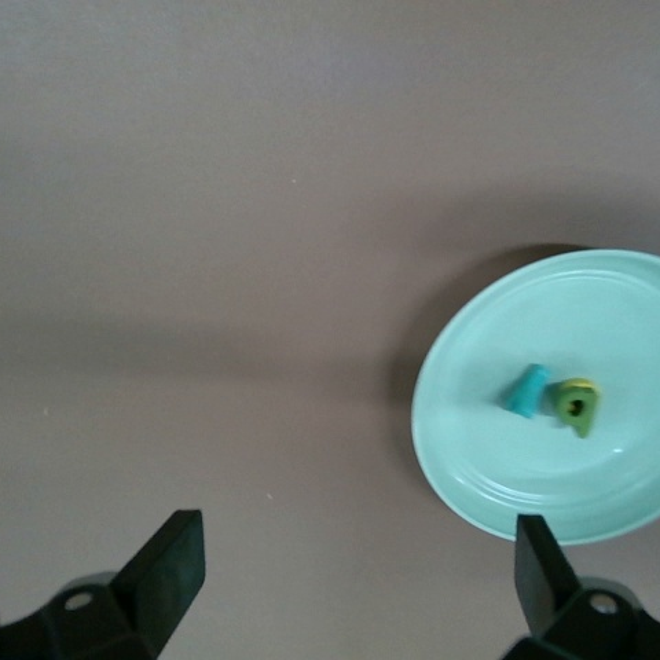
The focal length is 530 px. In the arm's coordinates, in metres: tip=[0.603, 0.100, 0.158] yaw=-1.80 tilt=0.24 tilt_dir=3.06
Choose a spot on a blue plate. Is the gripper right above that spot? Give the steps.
Blue plate: pixel (630, 322)
Spot straight below the gripper: (368, 338)
Error right in the picture ≈ 0.155 m
Error up in the picture ≈ 0.008 m
Picture right, in the arm's axes = (cos(yaw), sin(yaw)) = (cos(-1.80), sin(-1.80)) = (-0.227, -0.974)
Picture up, in the arm's axes = (-sin(yaw), cos(yaw)) = (0.974, -0.227)
Move = error right × picture right + error up × picture up = 0.155 × (-0.227, -0.974) + 0.008 × (0.974, -0.227) = (-0.027, -0.153) m
Goal = tip + move = (0.603, 0.100) + (-0.027, -0.153) = (0.576, -0.053) m
Length of the move = √((-0.027)² + (-0.153)²) = 0.155 m
Lined up (within 0.02 m)? 0.155 ≥ 0.02, so no
